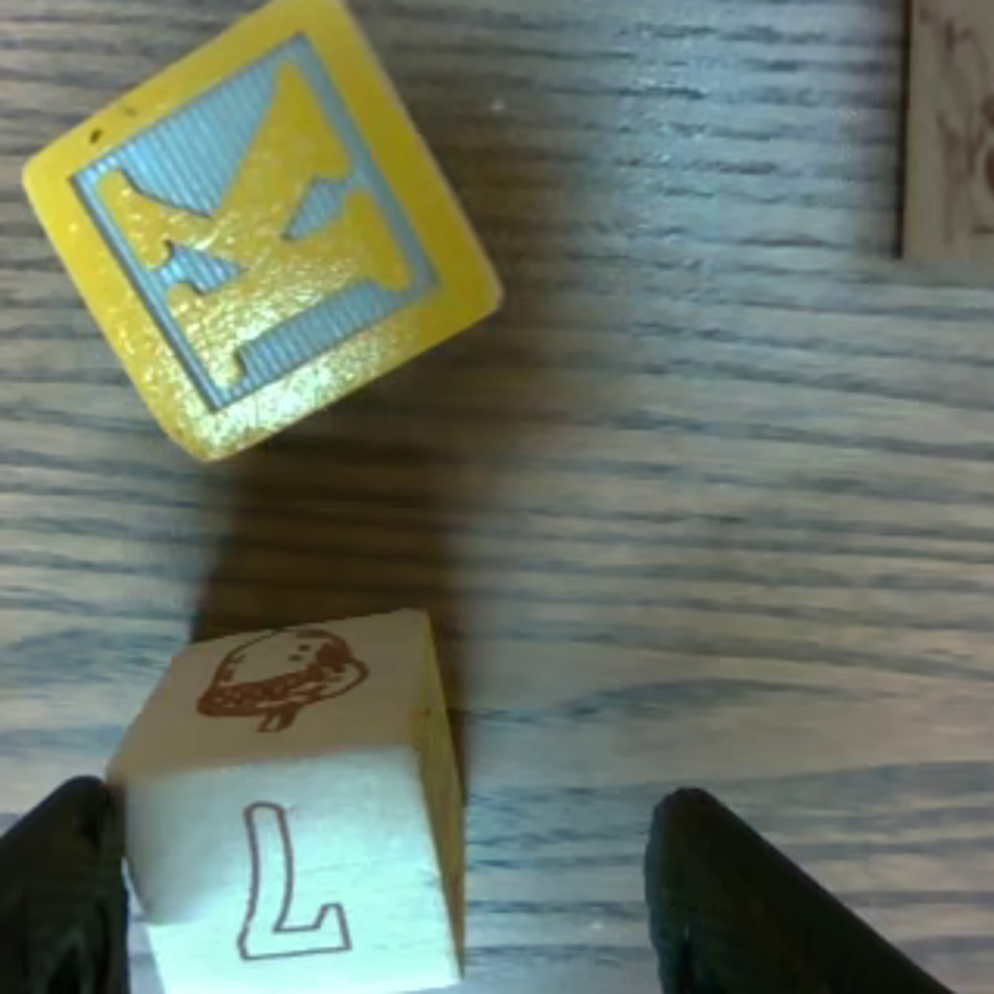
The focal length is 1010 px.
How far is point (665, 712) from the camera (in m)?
0.123
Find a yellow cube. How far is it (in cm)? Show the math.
Location: (244, 200)
Edge pixels: (93, 317), (420, 135)
Size in pixels = sqrt((420 - 93)^2 + (317 - 135)^2) = 374 px
Actual size: about 3.1 cm
Distance from the camera = focal length * actual size / size in pixels = 1010 * 3.1 / 374 = 8.4 cm
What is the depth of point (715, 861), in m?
0.076
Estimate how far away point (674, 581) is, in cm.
11.9
